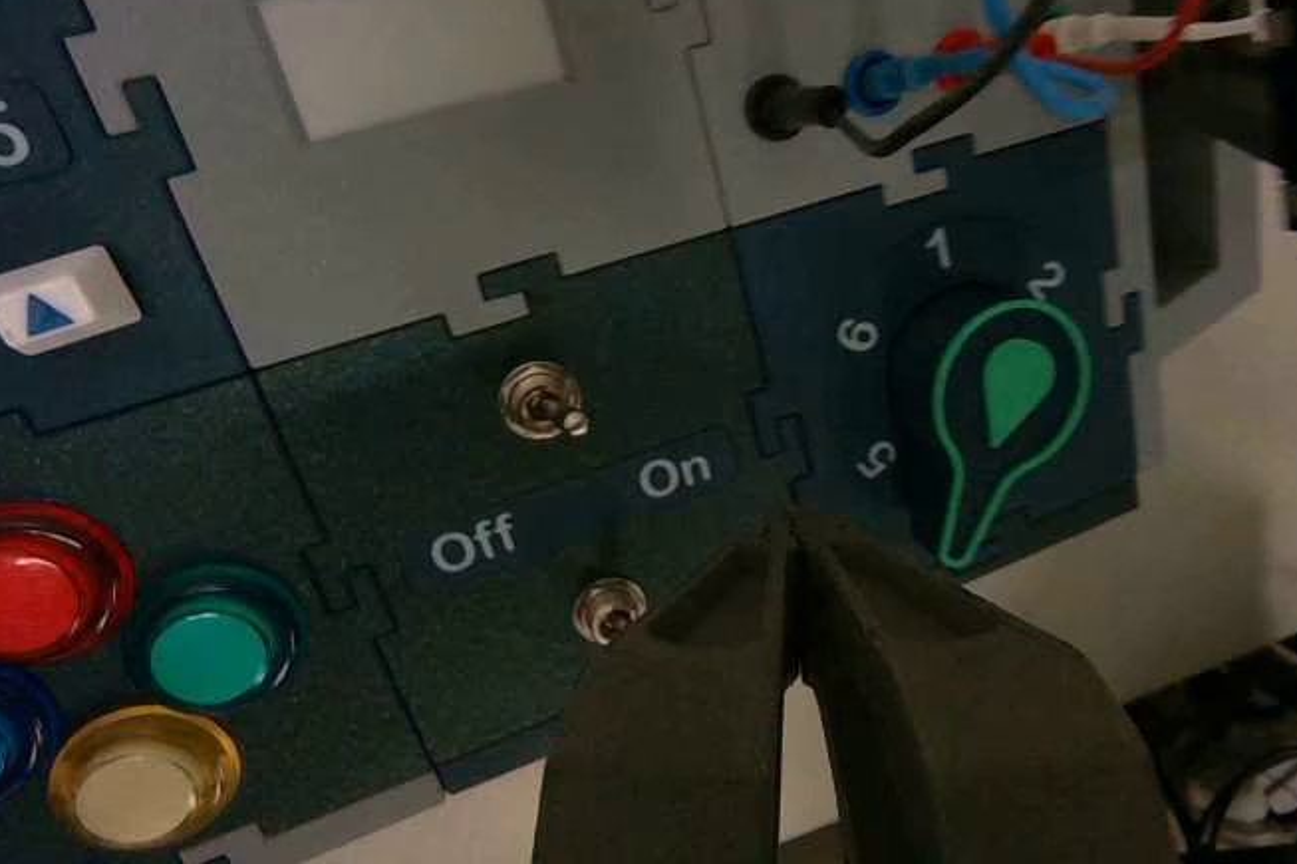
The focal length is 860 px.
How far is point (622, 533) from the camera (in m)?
0.196
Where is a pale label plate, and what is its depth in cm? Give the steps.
Pixel: (412, 34)
Opposite edges: (281, 70), (547, 4)
Span in the image = √((547 − 281)² + (70 − 4)²) = 274 px
True span ≈ 4.9 cm
Depth = focal length × true span / span in the image = 860 × 4.9 / 274 = 15.4 cm
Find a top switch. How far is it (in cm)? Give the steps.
Pixel: (545, 402)
Opposite edges: (499, 400), (584, 400)
Span in the image = 584 − 499 = 85 px
True span ≈ 1.8 cm
Depth = focal length × true span / span in the image = 860 × 1.8 / 85 = 18.2 cm
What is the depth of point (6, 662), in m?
0.161
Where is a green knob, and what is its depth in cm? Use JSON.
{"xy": [990, 398], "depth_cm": 19.3}
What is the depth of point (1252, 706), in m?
0.314
